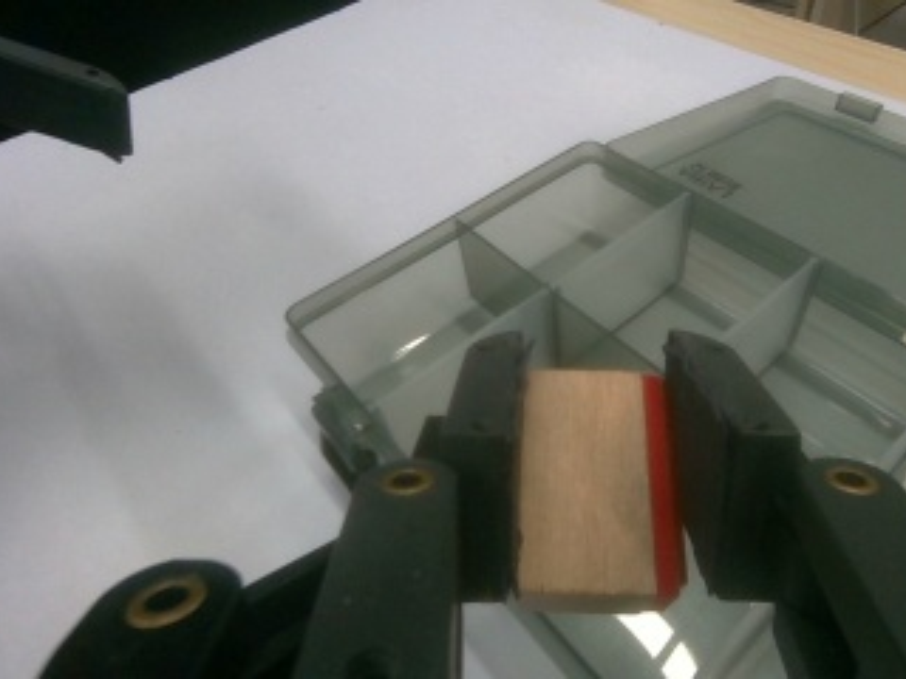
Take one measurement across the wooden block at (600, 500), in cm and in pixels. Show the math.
Physical size ~ 3.4 cm
Opposite edges: (600, 372), (600, 609)
Apparent size = 609 - 372 = 237 px
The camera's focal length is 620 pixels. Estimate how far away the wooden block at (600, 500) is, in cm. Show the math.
Depth = focal length * physical size / apparent size = 620 * 3.4 / 237 = 8.9 cm
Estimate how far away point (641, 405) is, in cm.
9.4
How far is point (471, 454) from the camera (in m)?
0.07
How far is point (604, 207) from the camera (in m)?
0.24
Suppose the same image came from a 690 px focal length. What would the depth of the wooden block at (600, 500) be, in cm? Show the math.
Depth = focal length * physical size / apparent size = 690 * 3.4 / 237 = 9.9 cm
